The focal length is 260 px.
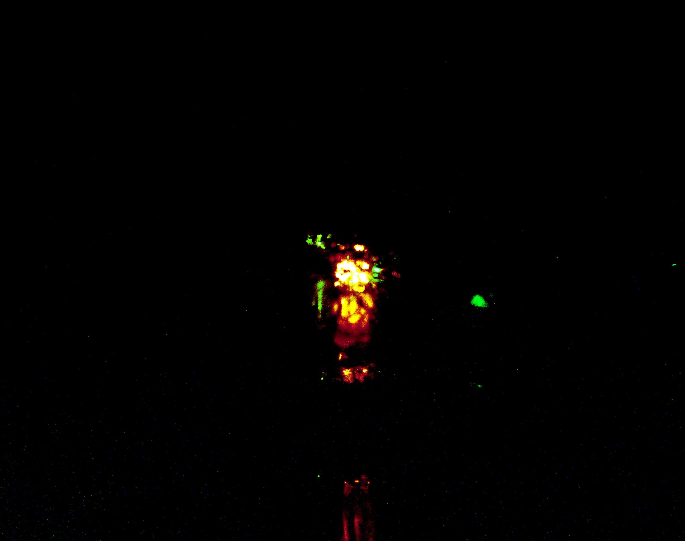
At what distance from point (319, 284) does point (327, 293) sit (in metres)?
33.4

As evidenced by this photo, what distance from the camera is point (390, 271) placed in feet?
152

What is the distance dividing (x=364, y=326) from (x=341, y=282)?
10717 mm

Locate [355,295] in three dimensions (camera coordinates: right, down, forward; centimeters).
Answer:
(57, 183, 1771)

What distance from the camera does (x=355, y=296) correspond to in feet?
58.0

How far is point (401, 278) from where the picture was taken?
2840cm

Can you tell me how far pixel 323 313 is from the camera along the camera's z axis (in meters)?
8.94

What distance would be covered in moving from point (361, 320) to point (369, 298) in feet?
19.6

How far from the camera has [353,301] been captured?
17.6m

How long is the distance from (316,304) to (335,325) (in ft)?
12.9

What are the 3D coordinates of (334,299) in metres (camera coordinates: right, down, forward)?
(-0.65, 1.51, 12.98)

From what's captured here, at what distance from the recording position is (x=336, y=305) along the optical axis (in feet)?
35.8

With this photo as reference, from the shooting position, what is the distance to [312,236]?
44862mm

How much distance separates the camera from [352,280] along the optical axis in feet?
57.9

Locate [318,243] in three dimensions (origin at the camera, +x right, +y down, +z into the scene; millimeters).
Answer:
(-5491, -4859, 49471)

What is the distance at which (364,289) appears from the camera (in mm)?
17747
